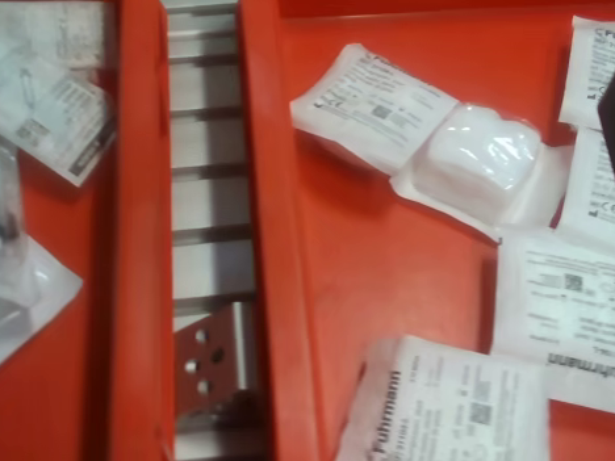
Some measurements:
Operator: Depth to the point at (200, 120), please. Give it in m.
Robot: Close to 0.451 metres.
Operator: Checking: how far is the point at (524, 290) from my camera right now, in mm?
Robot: That's 373 millimetres.
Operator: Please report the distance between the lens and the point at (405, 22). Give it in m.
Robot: Estimated at 0.491 metres.
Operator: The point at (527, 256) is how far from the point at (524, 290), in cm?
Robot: About 1.8 centimetres, straight-line.
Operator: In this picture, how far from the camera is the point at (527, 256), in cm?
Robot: The camera is 38.2 centimetres from the point at (527, 256).
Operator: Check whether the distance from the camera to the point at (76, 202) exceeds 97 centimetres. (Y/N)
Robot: N
